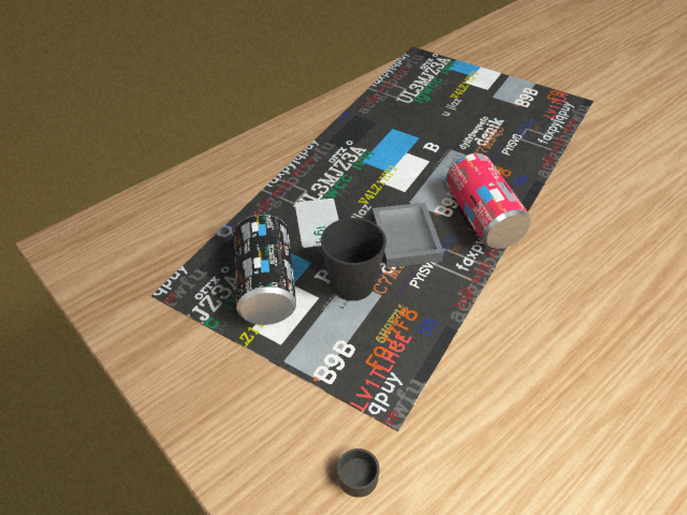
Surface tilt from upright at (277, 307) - 0°
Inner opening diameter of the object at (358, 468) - 3 cm
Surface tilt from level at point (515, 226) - 90°
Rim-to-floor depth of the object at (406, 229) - 1 cm
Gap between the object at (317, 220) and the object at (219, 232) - 9 cm
